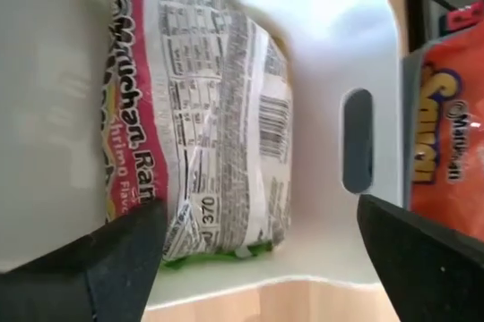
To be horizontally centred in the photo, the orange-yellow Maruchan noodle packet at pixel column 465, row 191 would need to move left.
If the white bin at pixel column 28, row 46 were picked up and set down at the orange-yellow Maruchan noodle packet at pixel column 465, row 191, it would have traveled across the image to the right.
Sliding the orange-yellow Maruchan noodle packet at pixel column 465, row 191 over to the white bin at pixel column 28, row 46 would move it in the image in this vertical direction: up.
